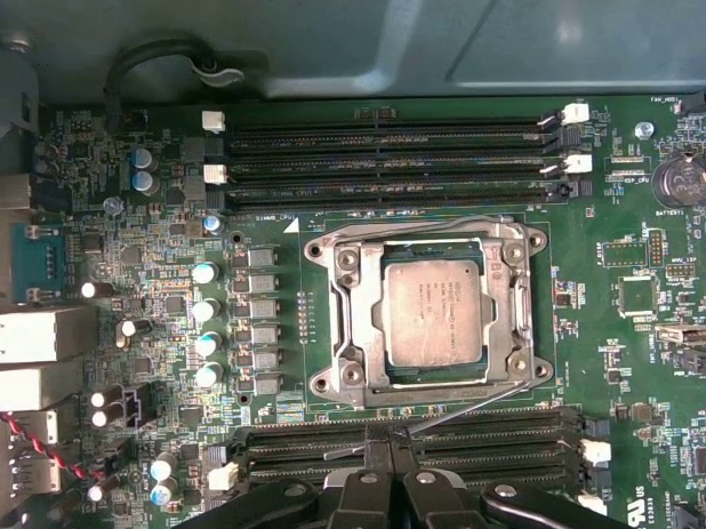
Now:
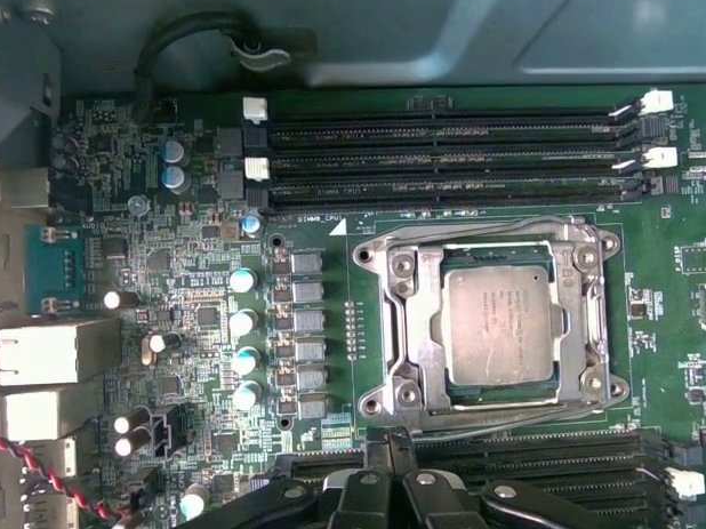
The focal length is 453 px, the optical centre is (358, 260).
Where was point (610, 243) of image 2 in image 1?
[538, 240]
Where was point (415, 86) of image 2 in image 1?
[362, 98]
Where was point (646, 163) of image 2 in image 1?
[565, 169]
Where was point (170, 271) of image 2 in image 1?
[142, 264]
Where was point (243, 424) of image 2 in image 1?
[207, 400]
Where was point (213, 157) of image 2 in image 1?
[179, 162]
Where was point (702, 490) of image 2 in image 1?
[608, 458]
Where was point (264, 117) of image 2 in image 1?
[222, 128]
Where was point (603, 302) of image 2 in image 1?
[529, 292]
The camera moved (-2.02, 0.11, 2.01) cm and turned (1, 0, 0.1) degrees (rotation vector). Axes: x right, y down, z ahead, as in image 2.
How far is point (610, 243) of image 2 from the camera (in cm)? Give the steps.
Match in image 1: (538, 240)
Lens distortion: small
Corrected for the turn = (538, 240) rotated by (-1, 0, -0.1) degrees = (538, 248)
Parallax in x = 538 − 610 = -72 px
Pixels from centre = 538 − 358 = 180 px
Depth = (focal length × move right − pixels from centre × move ahead) ÷ parallax = (453 × (-2.02) − 180 × 2.01) ÷ (-72) = (-915.06 − 361.8) ÷ (-72) = -1276.86 ÷ (-72) = 17.7 cm
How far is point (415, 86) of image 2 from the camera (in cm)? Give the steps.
Match in image 1: (362, 98)
Lens distortion: small
Corrected for the turn = (362, 98) rotated by (-1, 0, -0.1) degrees = (362, 107)
Parallax in x = 362 − 415 = -53 px
Pixels from centre = 362 − 358 = 4 px
Depth = (focal length × move right − pixels from centre × move ahead) ÷ parallax = (453 × (-2.02) − 4 × 2.01) ÷ (-53) = (-915.06 − 8.04) ÷ (-53) = -923.1 ÷ (-53) = 17.4 cm
